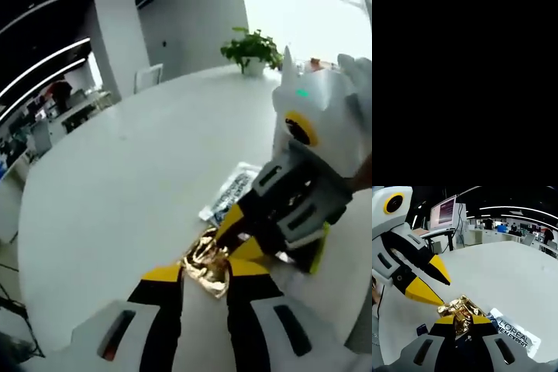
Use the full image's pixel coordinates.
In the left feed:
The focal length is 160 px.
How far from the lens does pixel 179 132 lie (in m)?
0.376

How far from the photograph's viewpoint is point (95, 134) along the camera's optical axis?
1.785 feet

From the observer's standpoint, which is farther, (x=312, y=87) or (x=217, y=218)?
(x=217, y=218)

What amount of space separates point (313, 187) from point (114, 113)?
83.0 cm

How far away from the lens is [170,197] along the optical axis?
9.45 inches

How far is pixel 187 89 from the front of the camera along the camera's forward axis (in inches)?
27.46

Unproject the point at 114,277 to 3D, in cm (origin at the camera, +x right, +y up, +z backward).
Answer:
(-9.1, -11.3, -16.8)

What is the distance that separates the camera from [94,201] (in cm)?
27.3

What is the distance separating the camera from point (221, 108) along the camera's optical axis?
43.5 centimetres

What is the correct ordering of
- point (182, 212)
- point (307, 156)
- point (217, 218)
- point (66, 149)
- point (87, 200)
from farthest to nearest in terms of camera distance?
point (66, 149) > point (87, 200) > point (182, 212) > point (217, 218) > point (307, 156)

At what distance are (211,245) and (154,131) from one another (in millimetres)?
335

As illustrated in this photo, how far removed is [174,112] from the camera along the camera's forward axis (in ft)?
1.577

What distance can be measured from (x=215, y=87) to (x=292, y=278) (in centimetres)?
74.0

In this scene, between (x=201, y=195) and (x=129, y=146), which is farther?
(x=129, y=146)

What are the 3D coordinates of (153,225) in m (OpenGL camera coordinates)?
(-0.043, -0.052, -0.212)

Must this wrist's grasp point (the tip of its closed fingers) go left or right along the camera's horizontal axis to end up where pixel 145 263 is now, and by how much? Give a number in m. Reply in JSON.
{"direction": "left", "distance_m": 0.058}

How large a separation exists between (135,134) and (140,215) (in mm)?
280

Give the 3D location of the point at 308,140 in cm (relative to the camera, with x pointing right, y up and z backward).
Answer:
(7.1, 2.7, -7.4)

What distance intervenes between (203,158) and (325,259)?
244 mm

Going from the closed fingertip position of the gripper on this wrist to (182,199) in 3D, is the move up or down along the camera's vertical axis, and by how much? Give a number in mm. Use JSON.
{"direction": "up", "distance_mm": 32}

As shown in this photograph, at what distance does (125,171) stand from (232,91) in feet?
1.682

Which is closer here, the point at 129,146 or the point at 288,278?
the point at 288,278

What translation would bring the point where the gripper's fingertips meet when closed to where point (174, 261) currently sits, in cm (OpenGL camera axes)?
(-2.2, -3.4, -4.8)

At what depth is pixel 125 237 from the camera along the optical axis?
20.7 cm

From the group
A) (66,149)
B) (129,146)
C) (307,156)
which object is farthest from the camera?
(66,149)

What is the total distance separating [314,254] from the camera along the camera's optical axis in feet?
0.424

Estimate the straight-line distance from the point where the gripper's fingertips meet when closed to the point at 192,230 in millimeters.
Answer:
71
